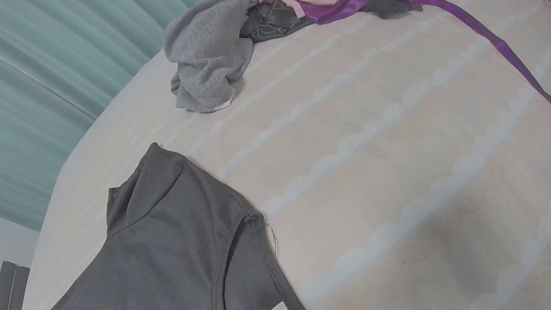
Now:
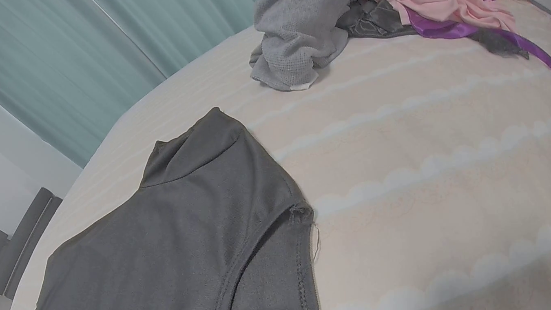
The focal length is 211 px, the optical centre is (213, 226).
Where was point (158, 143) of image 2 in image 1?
[111, 190]
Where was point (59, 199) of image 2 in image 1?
[25, 268]
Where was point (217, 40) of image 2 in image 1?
[133, 69]
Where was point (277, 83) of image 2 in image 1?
[201, 107]
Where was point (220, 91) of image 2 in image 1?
[152, 123]
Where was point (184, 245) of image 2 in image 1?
[168, 276]
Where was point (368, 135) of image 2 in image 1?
[289, 136]
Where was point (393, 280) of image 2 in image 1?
[339, 247]
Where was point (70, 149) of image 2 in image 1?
[19, 215]
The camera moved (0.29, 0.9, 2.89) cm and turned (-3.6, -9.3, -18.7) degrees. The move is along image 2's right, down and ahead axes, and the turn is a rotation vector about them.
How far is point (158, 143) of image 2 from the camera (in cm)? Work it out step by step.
Same point in image 1: (111, 190)
Lens distortion: too large to triangulate
Estimated depth ≈ 32.8 cm
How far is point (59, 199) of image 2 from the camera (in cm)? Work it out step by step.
Same point in image 1: (25, 268)
Lens distortion: too large to triangulate
Estimated depth ≈ 205.9 cm
